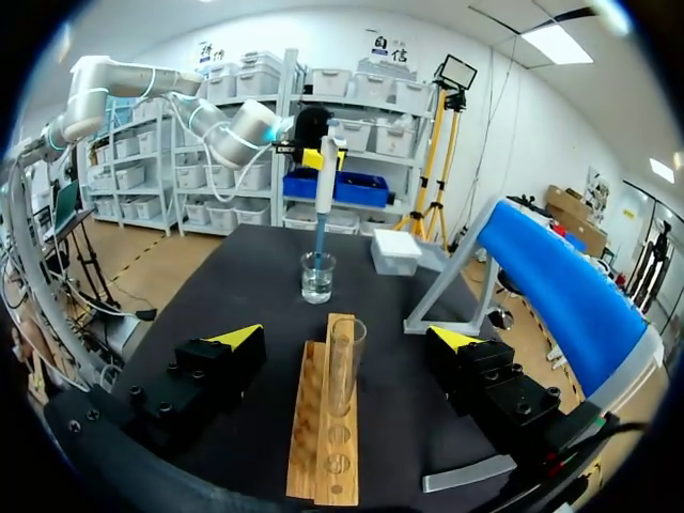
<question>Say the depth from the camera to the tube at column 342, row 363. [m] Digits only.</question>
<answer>0.13</answer>
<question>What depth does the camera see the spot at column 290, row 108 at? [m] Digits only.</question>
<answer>1.50</answer>
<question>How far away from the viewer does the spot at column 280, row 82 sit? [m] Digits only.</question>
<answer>1.35</answer>
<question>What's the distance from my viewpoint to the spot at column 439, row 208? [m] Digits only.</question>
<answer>1.91</answer>
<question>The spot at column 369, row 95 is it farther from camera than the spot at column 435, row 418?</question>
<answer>Yes</answer>
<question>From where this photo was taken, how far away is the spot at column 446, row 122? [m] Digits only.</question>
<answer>1.86</answer>
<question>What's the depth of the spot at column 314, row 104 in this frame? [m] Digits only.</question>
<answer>1.68</answer>
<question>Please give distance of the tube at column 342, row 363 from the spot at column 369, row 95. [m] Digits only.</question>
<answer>1.81</answer>
